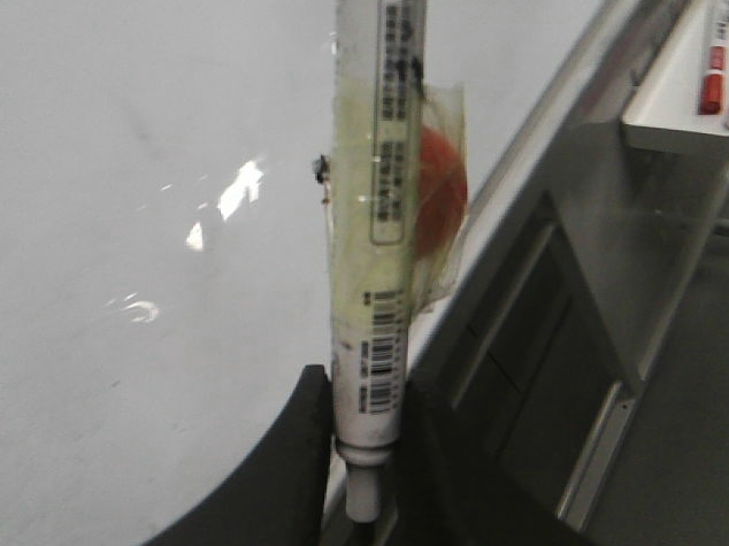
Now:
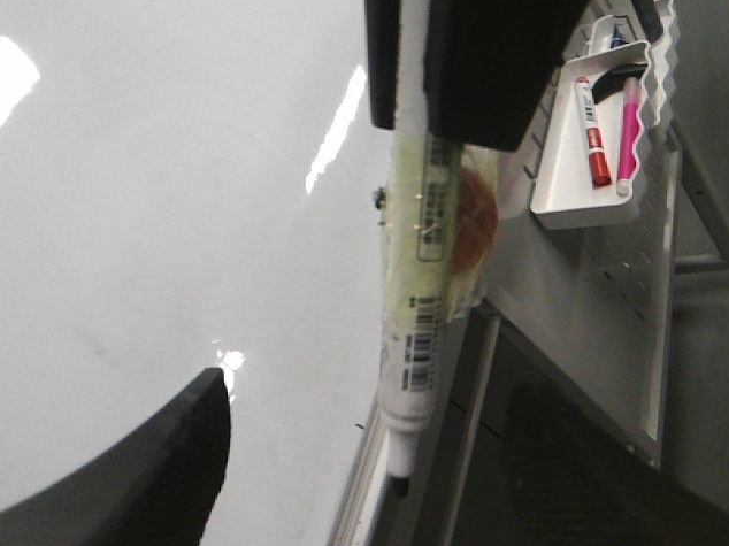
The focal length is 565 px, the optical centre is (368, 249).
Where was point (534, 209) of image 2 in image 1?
[625, 119]
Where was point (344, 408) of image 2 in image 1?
hidden
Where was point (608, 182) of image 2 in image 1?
[718, 110]
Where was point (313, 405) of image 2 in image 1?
hidden
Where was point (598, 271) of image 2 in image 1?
[653, 207]
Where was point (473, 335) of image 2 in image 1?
[526, 234]
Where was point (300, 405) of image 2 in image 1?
hidden
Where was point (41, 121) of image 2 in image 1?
out of view
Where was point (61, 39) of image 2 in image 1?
out of view
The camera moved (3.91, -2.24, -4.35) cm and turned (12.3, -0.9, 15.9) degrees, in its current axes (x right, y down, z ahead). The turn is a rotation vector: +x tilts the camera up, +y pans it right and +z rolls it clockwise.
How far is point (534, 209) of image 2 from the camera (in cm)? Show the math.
Same point in image 1: (625, 119)
Lens distortion: small
Without the rotation = (625, 119) rotated by (-12.3, 0.9, -15.9) degrees = (598, 177)
Disparity in x = 598 - 534 = 64 px
Pixels from centre = 598 - 368 = 230 px
Depth = (focal length · move right - pixels from centre · move ahead) / disparity = (565 · 3.91 - 230 · (-4.35)) / 64 = (2209.15 - (-1000.5)) / 64 = 3209.65 / 64 = 50.2 cm
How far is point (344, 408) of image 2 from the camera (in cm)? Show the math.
Same point in image 1: hidden, so can't triangulate
Depth ≈ 29.5 cm
